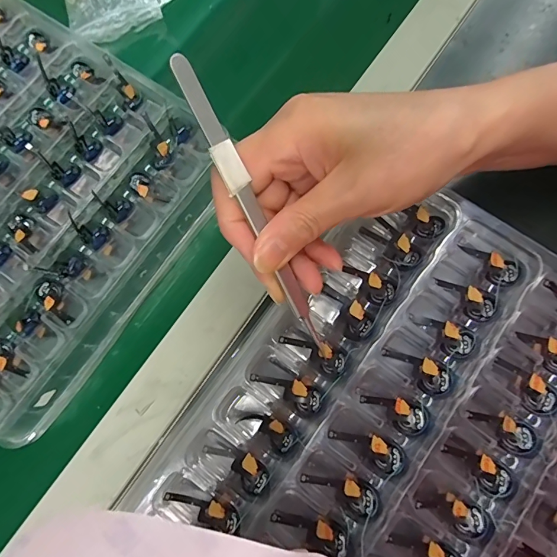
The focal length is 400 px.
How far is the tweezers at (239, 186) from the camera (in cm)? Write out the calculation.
Opposite edges: (173, 53), (325, 357)
Real size across the view ≈ 15.6 cm
Apparent size = √((325 − 173)² + (357 − 53)²) = 340 px
Depth = focal length × real size ÷ apparent size = 400 × 15.6 ÷ 340 = 18.4 cm
